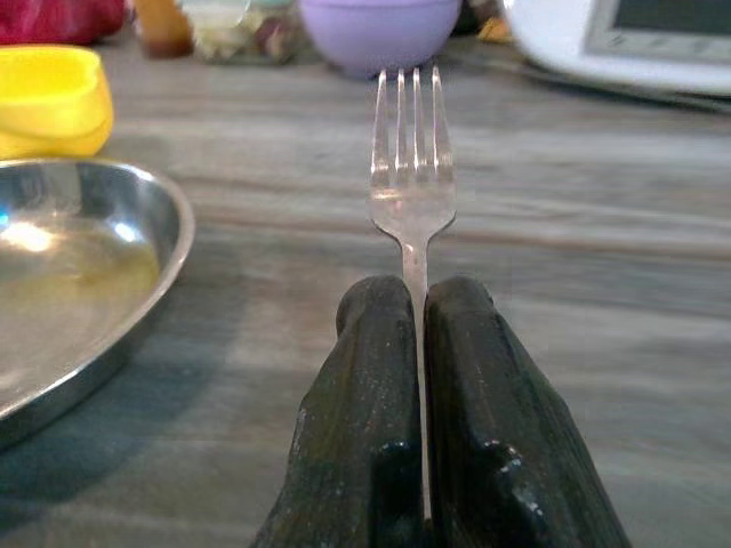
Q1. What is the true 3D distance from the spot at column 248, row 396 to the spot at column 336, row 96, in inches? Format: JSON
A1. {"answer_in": 10.9}

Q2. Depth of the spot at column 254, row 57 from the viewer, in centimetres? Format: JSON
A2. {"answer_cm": 42.4}

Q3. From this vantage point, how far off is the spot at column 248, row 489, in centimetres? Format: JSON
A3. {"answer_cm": 11.7}

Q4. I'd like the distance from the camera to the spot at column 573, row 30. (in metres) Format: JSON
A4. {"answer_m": 0.332}

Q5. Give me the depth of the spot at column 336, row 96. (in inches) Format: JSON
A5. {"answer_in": 14.1}

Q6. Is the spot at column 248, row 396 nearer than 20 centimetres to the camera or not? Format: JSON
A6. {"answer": true}

